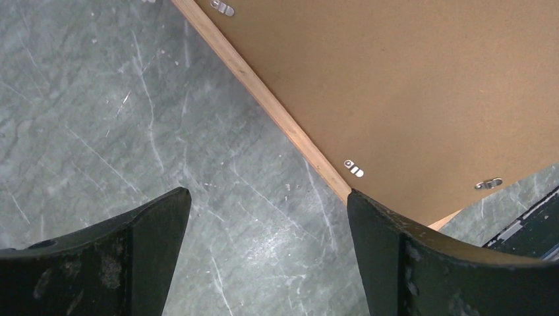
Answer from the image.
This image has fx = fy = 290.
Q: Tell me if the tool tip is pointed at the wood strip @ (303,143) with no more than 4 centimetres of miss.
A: Nope
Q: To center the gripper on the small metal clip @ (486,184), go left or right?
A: Right
